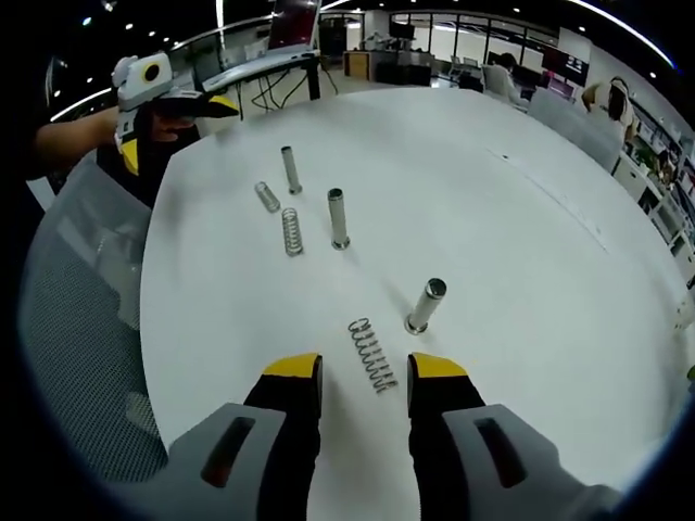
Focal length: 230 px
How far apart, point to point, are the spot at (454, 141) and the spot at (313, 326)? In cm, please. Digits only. 38.1
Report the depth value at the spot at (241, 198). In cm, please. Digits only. 25.9
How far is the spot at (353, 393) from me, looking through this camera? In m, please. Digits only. 0.130
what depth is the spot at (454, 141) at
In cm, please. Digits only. 35.2
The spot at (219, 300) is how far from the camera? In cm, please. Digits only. 17.2
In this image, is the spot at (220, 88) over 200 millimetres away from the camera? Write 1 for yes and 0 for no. 1
